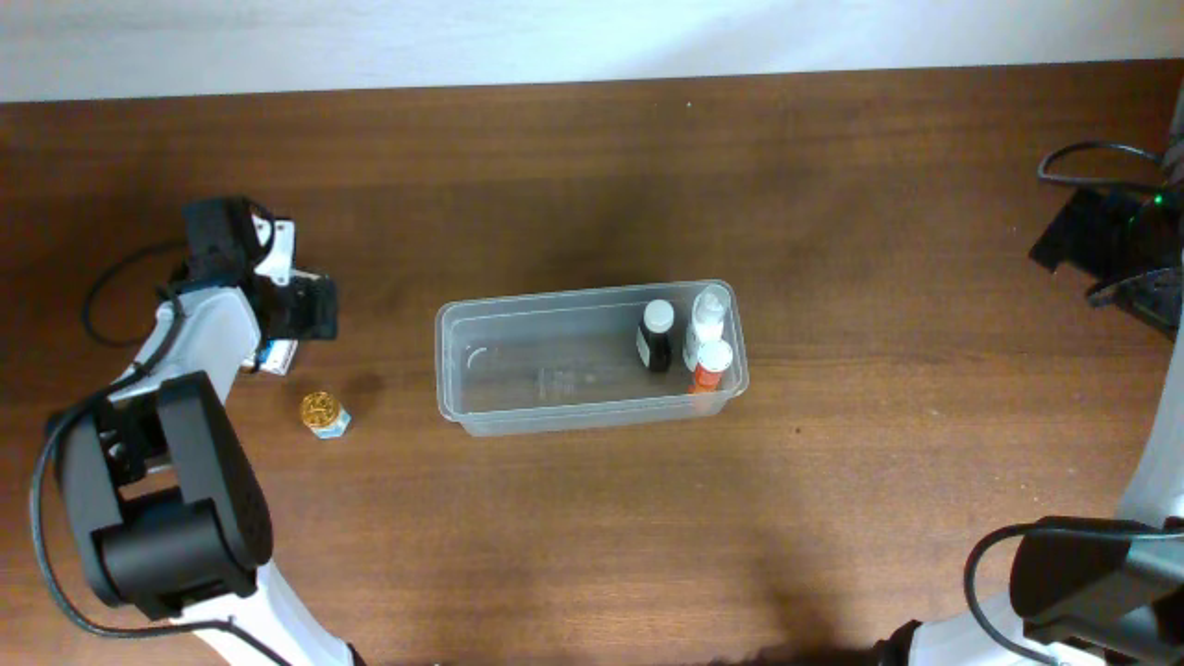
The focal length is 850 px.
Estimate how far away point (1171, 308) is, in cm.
60.7
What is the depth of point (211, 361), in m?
0.589
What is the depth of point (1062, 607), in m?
0.460
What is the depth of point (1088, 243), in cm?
63.1
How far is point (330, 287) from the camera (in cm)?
90.7
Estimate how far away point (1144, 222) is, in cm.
55.8
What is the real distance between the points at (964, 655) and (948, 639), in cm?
3.8
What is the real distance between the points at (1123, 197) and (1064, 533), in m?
0.297
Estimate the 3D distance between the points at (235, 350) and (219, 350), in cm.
3.5
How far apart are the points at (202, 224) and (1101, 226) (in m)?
0.732
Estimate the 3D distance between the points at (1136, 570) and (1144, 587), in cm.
1.5
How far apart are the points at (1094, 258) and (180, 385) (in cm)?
63.7
